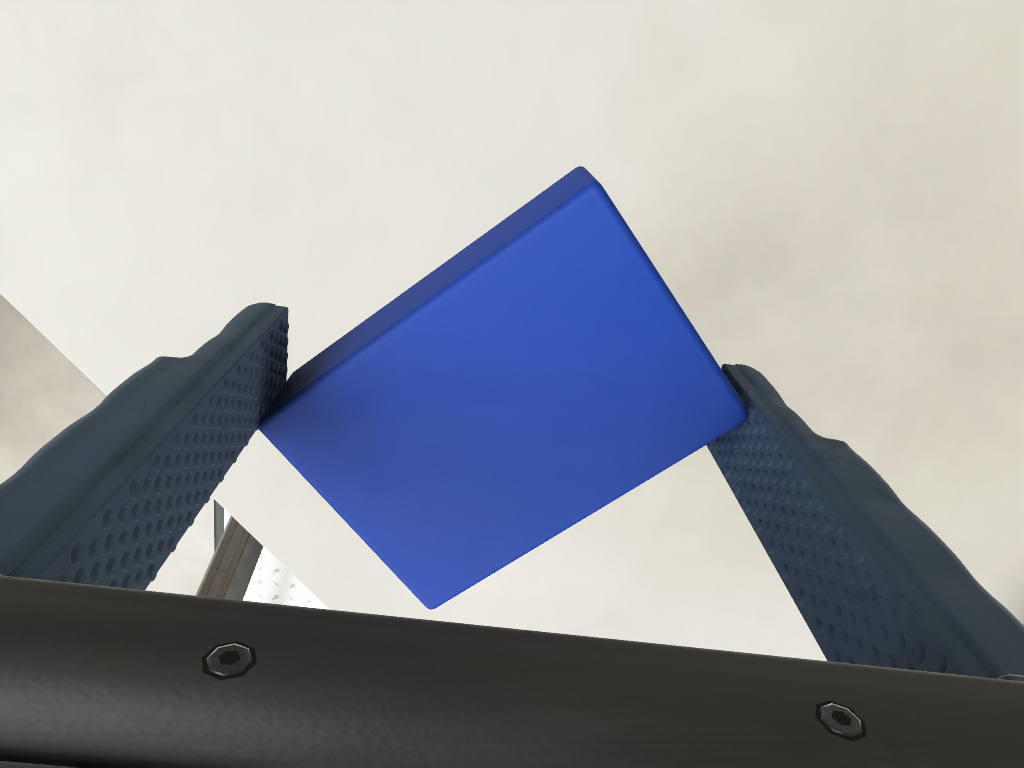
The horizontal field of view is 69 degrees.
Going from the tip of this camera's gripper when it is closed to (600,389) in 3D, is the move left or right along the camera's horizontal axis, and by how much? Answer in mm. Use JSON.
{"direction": "right", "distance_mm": 23}

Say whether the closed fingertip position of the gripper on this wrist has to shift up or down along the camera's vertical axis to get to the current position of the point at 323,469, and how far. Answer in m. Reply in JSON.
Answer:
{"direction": "down", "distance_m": 0.024}

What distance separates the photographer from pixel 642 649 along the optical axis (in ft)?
0.255

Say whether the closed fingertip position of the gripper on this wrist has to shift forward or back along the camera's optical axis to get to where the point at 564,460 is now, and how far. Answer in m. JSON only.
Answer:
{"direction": "back", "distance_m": 0.023}

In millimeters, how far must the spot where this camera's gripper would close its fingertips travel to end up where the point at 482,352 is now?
35

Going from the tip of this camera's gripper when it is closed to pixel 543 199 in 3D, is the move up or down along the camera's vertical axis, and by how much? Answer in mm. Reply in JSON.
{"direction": "up", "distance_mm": 43}

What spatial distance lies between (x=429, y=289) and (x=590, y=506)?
0.223 ft

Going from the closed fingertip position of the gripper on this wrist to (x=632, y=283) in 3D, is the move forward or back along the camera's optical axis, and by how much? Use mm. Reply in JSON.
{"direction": "back", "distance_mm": 40}

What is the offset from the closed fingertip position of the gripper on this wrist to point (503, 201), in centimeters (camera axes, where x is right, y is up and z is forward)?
(-0.2, 8.7, 15.9)

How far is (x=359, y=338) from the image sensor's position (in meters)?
0.186

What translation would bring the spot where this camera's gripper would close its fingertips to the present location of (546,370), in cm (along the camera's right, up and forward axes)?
(1.0, 0.1, -3.2)

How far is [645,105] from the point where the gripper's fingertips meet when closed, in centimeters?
20.3

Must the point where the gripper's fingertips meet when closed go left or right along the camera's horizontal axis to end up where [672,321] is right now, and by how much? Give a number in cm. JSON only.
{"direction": "right", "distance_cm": 3.9}

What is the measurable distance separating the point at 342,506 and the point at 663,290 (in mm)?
96

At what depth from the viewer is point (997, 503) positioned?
1.421ft

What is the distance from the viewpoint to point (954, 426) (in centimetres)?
41.4

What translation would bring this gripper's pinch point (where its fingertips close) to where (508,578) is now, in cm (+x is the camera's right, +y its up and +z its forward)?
(0.0, -12.0, 24.3)

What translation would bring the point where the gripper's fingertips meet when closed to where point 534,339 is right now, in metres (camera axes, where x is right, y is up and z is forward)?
(0.007, 0.008, -0.035)

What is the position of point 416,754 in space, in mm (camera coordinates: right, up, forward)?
(-8, -31, 62)

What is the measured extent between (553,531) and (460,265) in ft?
0.236
